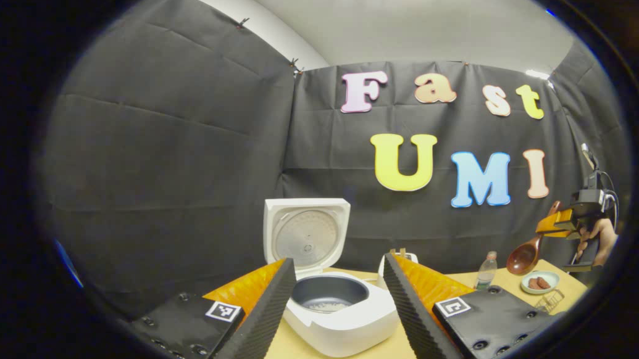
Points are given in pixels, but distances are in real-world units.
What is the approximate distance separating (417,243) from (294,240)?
68.6 centimetres

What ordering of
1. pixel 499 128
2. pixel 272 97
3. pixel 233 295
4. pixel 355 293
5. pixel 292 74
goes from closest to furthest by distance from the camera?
pixel 233 295 → pixel 355 293 → pixel 499 128 → pixel 272 97 → pixel 292 74

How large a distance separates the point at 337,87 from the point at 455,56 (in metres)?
2.32

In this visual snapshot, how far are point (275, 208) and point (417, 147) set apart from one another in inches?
31.65

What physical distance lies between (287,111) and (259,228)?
872 millimetres

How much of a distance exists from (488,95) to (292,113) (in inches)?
50.99

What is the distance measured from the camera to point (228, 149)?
88.8cm

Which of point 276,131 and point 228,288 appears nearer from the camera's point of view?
point 228,288

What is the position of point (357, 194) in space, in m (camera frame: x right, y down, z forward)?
(0.200, 0.091, 1.016)

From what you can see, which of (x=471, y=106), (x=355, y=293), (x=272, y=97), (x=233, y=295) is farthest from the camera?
(x=272, y=97)

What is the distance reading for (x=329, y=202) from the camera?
1.756ft

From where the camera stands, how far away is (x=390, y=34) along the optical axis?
187.8cm

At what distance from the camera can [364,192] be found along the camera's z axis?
3.287 feet

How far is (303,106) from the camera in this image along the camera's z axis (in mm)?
1267

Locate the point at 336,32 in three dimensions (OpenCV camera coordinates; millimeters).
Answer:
(197, -2438, 2109)

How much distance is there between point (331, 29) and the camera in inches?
81.65

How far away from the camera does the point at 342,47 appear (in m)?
2.46

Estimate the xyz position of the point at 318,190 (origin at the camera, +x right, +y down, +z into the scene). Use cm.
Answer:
(-0.4, 6.9, 110.2)

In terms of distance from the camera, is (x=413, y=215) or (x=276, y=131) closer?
(x=413, y=215)

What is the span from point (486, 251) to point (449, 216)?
0.33m

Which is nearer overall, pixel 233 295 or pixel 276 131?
pixel 233 295

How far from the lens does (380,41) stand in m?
2.09

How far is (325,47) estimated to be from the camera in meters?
2.54
